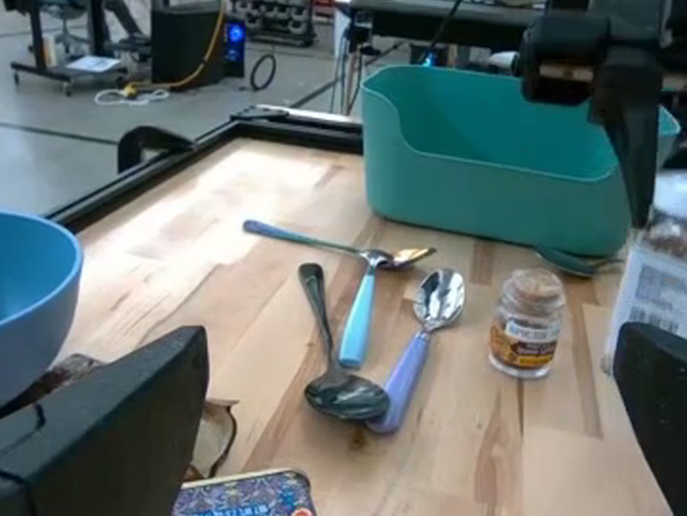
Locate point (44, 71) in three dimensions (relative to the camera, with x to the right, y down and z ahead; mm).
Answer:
(-2103, -1313, 4336)

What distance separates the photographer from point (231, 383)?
350 millimetres

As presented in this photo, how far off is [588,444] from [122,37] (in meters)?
5.004

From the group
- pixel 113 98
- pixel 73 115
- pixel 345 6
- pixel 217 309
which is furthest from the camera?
pixel 113 98

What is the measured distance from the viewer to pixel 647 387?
0.317 ft

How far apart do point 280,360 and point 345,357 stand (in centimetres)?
3.9

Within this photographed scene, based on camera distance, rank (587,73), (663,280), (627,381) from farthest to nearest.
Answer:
(587,73) > (663,280) > (627,381)

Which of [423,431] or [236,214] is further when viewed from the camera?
[236,214]

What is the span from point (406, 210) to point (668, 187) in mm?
271

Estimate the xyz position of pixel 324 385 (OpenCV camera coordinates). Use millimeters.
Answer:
(-10, 66, 323)

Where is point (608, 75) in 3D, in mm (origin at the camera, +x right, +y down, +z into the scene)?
(128, -88, 292)

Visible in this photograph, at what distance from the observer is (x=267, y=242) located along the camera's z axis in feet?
1.705

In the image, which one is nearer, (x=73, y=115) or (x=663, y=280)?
(x=663, y=280)

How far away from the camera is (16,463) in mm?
62

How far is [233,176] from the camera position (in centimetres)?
66.2

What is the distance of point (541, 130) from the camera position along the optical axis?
63.9cm

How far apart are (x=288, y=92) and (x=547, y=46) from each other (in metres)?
4.174

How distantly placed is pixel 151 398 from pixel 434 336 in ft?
1.107

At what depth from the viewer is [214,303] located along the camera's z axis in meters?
0.425

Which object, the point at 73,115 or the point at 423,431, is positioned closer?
the point at 423,431

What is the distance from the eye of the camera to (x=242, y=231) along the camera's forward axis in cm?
53.6

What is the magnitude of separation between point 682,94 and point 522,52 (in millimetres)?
86

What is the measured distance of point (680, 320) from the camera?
0.960ft
